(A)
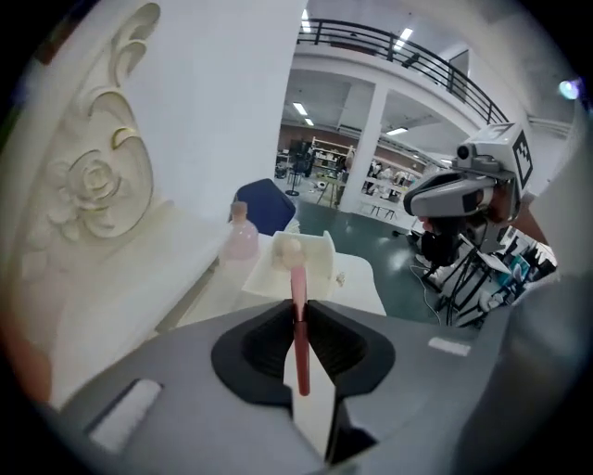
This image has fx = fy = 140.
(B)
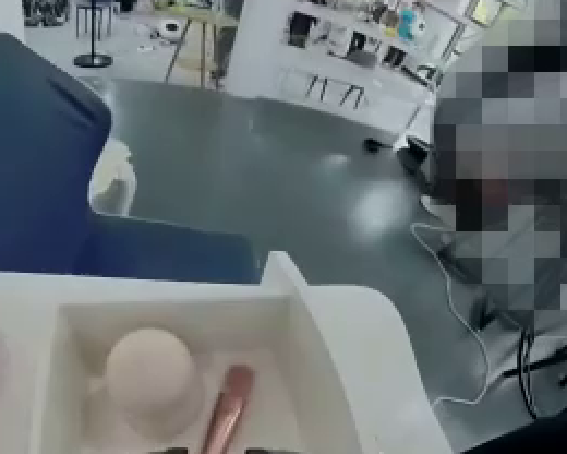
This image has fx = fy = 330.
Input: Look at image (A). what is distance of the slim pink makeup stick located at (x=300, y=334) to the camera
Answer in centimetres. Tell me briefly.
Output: It's roughly 9.7 centimeters from the lens.
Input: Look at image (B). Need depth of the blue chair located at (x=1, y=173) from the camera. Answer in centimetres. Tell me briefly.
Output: 28.4 centimeters.
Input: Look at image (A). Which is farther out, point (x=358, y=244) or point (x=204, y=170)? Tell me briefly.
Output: Point (x=358, y=244), by depth.
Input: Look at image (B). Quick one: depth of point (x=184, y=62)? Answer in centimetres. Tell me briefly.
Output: I'd estimate 303.8 centimeters.
